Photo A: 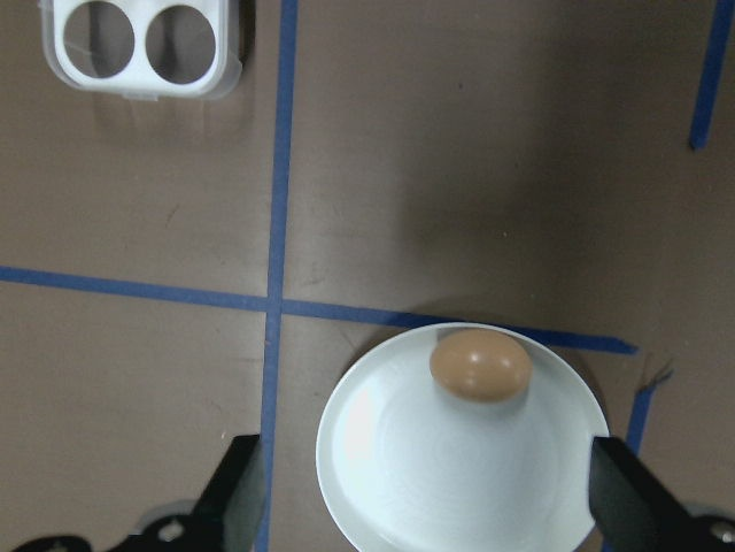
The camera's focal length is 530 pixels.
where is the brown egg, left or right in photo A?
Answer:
Right
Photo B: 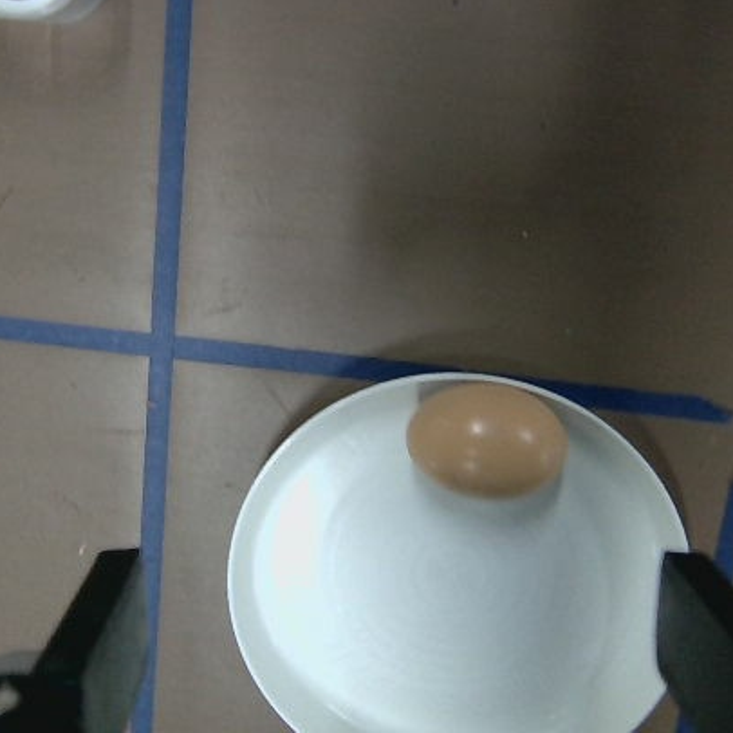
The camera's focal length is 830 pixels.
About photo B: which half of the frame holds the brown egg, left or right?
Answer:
Right
